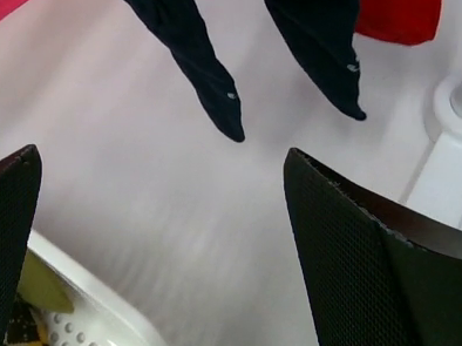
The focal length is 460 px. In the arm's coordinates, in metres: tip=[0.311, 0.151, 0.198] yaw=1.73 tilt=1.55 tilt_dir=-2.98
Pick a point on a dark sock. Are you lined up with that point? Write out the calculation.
Dark sock: pixel (314, 9)
Going straight down, the gripper lands at: (261, 309)
Offset right in the picture ≈ 0.063 m
Offset up in the picture ≈ 0.092 m
Picture right, in the arm's axes = (cos(yaw), sin(yaw)) = (cos(1.73), sin(1.73)) = (-0.159, 0.987)
Picture up, in the arm's axes = (-sin(yaw), cos(yaw)) = (-0.987, -0.159)
Move = offset right × picture right + offset up × picture up = 0.063 × (-0.159, 0.987) + 0.092 × (-0.987, -0.159) = (-0.101, 0.048) m
Target = tip + move = (0.311, 0.151) + (-0.101, 0.048) = (0.210, 0.199) m
Distance to move = √((-0.101)² + 0.048²) = 0.112 m
Lined up (within 0.02 m)? 0.112 ≥ 0.02, so no
